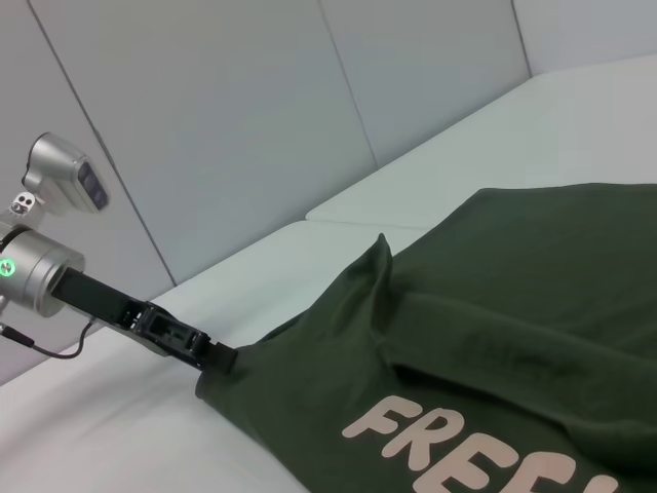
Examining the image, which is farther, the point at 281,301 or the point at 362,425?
the point at 281,301

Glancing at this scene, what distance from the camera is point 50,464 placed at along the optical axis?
52.3 centimetres

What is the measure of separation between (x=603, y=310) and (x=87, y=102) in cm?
64.1

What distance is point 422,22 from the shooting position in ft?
3.43

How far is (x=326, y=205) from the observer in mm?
935

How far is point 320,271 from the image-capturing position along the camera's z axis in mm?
694

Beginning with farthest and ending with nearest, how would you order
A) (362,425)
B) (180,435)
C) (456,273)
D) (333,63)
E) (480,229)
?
(333,63)
(480,229)
(456,273)
(180,435)
(362,425)

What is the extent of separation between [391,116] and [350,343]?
62.0 cm

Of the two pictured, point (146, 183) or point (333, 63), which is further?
point (333, 63)

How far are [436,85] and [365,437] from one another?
0.81 metres

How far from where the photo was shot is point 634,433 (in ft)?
0.88

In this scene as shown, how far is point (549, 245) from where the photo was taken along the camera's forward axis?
53.0cm

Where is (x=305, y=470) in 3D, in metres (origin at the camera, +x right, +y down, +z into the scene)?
(-0.018, 0.133, 0.375)

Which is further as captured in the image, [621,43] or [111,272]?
[621,43]

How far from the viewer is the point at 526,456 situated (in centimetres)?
31.9

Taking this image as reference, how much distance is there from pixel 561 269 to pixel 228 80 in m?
0.56

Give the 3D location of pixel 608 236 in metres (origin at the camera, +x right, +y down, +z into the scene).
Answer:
(0.220, -0.009, 0.506)

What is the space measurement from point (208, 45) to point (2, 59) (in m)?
0.26

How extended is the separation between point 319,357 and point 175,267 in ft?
1.39

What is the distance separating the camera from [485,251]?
56.7 cm

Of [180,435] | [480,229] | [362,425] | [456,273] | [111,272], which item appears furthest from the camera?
[111,272]

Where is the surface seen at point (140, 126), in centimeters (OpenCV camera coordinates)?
(-25.2, -15.8, 81.1)

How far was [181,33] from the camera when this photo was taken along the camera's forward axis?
829 millimetres
